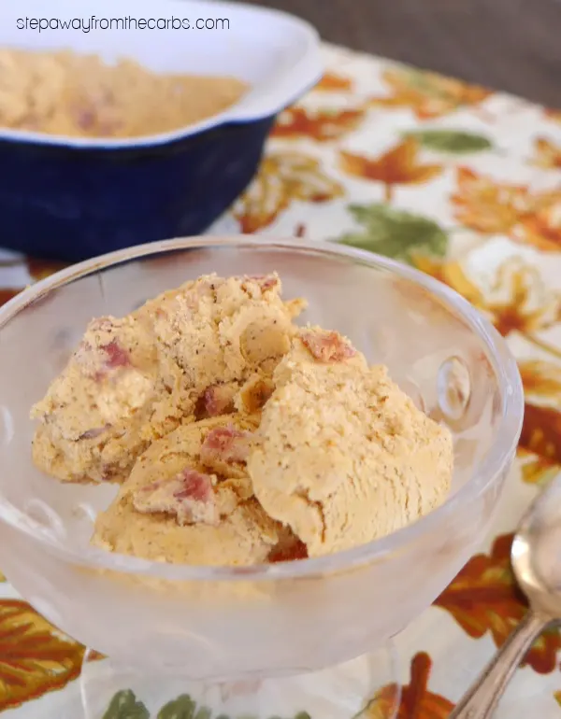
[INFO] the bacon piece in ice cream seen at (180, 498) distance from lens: 9 inches.
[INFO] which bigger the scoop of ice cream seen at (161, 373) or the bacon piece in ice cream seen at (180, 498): The scoop of ice cream.
